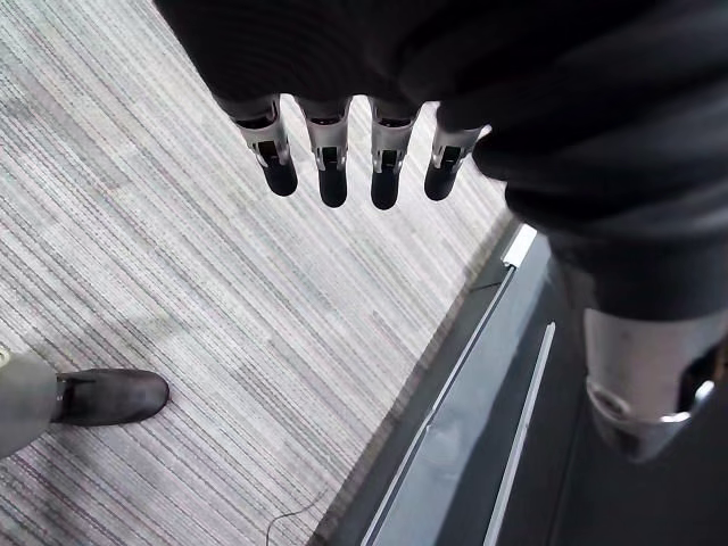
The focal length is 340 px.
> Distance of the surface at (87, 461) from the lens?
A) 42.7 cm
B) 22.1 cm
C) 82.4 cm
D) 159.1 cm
A
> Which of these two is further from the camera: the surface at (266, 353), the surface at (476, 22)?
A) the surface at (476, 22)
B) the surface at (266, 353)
B
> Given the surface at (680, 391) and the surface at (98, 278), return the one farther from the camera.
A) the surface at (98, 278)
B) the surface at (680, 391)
A
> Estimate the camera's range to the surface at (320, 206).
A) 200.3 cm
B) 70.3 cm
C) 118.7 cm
B
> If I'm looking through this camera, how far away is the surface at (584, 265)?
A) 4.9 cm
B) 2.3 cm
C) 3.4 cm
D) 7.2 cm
D
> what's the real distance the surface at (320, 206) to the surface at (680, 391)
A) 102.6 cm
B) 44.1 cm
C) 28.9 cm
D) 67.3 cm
D
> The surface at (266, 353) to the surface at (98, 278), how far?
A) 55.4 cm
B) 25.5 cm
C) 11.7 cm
B
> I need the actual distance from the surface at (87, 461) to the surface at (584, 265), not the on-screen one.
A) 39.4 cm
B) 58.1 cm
B
